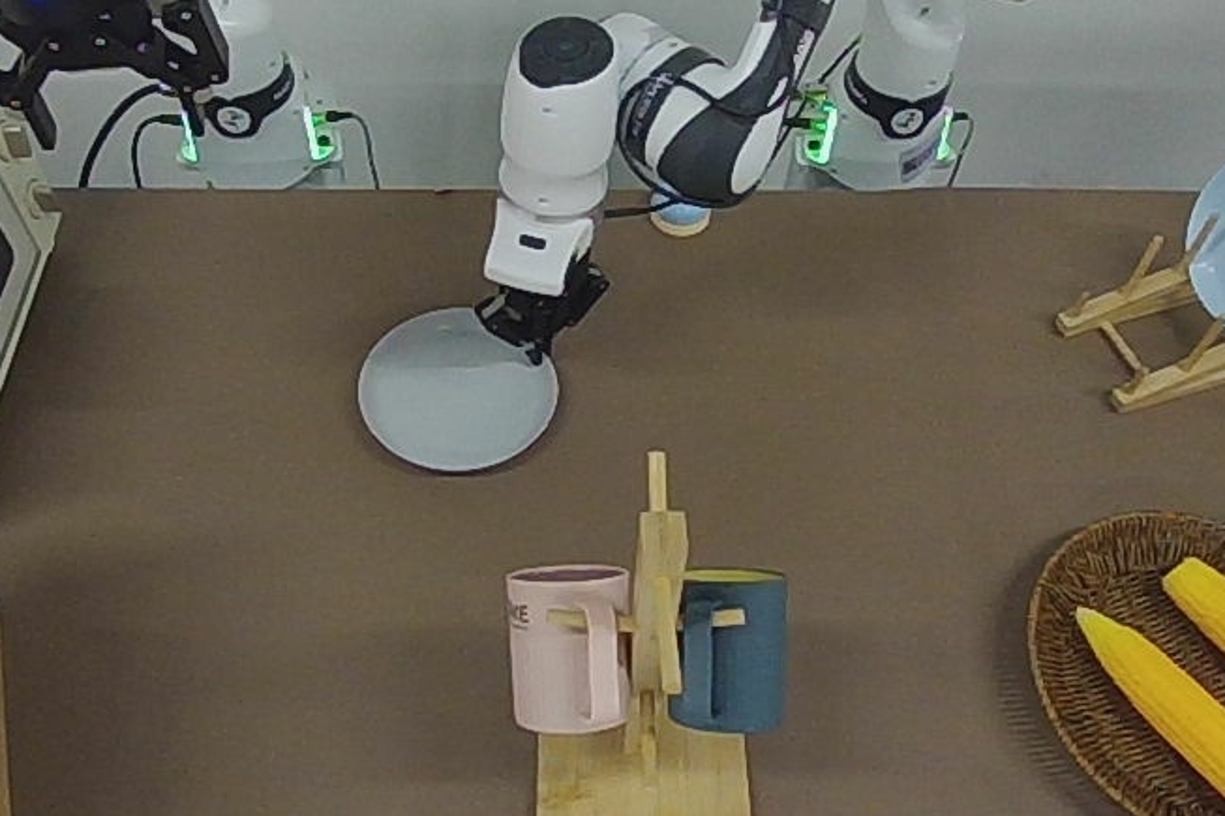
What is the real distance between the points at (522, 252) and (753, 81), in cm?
21.8
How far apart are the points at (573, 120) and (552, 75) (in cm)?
3.6
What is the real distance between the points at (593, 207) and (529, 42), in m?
0.14
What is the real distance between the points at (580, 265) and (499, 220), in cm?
9.1
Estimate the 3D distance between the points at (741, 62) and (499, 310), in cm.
30.7
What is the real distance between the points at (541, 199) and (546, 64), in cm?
11.3
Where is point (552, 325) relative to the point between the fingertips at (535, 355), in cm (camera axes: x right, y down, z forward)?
1.8, -2.6, -4.9
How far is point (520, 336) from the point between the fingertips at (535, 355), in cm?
6.4
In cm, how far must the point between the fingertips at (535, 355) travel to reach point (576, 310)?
7.3
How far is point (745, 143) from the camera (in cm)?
85.9
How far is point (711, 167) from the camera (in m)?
0.86
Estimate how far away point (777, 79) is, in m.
0.85
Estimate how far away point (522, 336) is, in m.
1.06
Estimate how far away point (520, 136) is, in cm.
85.3
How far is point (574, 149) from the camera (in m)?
0.85
